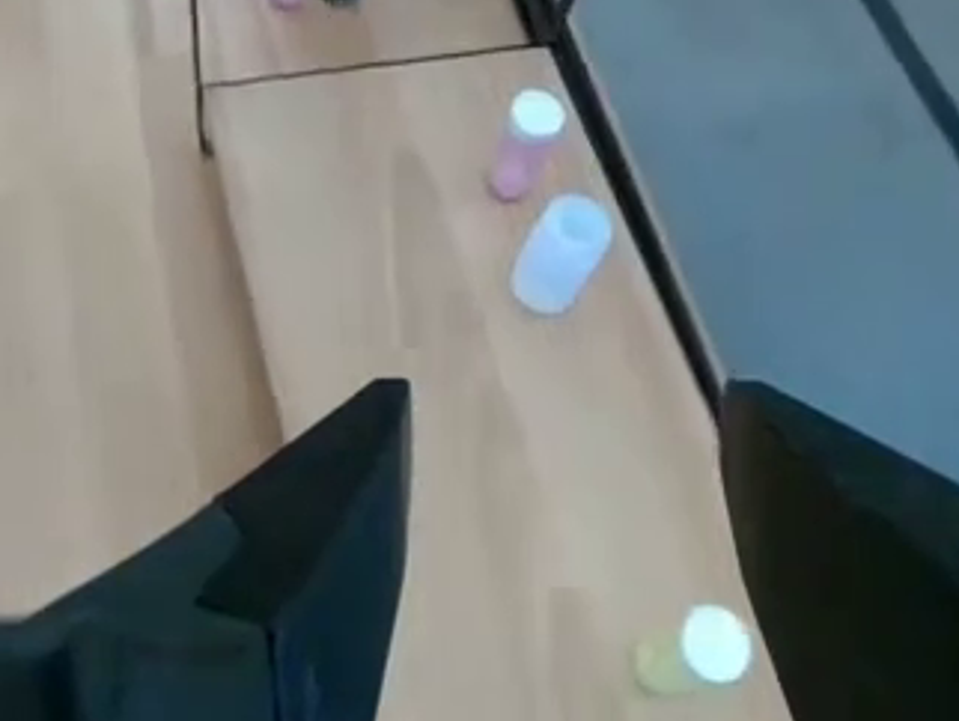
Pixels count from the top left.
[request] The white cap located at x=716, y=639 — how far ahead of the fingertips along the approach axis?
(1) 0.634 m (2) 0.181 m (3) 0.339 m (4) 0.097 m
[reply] (2) 0.181 m
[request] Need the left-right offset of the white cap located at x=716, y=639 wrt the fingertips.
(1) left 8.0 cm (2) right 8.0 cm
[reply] (2) right 8.0 cm
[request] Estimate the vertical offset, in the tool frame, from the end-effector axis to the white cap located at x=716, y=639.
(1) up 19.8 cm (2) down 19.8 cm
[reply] (2) down 19.8 cm
